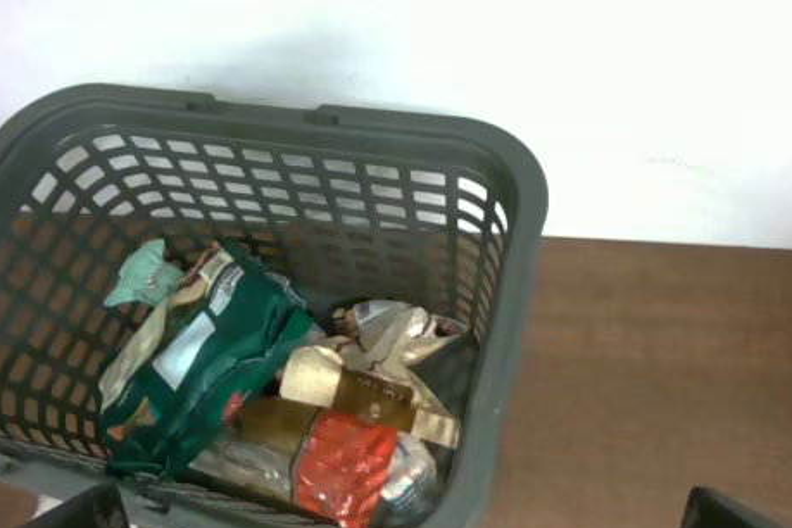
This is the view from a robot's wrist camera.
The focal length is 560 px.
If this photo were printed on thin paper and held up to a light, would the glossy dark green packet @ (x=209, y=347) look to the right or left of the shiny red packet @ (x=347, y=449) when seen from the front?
left
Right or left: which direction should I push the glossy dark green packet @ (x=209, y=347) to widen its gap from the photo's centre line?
left
